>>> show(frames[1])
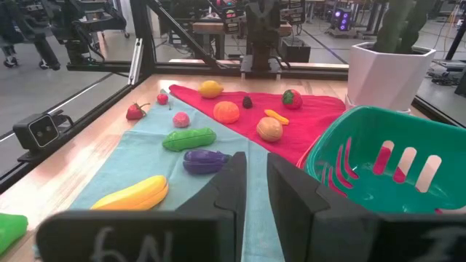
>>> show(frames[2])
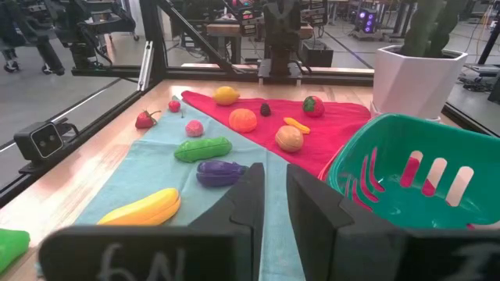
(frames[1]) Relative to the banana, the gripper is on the right.
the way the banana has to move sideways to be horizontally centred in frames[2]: right.
